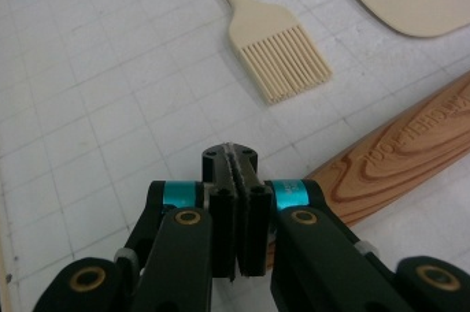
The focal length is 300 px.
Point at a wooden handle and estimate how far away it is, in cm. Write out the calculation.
Position in the image: (406, 151)
Opposite edges: (395, 118), (432, 175)
Size in the image = √((432 − 395)² + (175 − 118)²) = 68 px
True size ≈ 2.2 cm
Depth = focal length × true size / size in the image = 300 × 2.2 / 68 = 9.7 cm
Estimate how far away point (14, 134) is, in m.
0.14
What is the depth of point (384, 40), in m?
0.13
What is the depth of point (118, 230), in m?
0.12
